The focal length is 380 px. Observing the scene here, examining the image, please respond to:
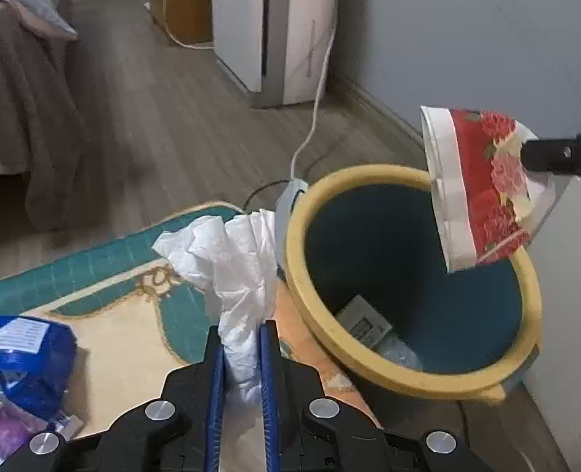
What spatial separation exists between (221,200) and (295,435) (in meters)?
0.702

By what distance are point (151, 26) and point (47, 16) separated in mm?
1314

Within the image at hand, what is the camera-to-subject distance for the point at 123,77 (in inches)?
45.27

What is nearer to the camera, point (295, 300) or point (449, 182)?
point (449, 182)

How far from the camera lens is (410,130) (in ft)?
2.889

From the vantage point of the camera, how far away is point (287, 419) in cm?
7.6

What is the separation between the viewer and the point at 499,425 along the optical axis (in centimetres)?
47.4

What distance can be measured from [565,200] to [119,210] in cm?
76.8

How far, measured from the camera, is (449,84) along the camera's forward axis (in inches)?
28.65

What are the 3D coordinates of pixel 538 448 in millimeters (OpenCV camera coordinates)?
(414, 334, 443)

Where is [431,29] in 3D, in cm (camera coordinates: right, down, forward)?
(32.1, -45.0, 70.8)

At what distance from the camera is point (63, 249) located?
621 mm

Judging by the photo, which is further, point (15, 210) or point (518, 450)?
point (15, 210)

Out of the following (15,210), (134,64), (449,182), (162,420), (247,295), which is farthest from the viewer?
(134,64)

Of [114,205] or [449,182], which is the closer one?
[449,182]

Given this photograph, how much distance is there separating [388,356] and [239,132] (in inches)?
26.19

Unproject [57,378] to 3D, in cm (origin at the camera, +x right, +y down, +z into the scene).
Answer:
(-16.7, 10.5, 22.4)

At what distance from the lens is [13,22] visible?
0.445 metres

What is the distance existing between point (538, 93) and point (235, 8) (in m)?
0.791

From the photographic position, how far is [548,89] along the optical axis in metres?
0.515

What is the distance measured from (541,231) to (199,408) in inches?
21.04

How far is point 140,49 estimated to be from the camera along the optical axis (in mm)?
1358

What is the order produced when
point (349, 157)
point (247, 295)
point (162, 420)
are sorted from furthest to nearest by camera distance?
point (349, 157), point (247, 295), point (162, 420)
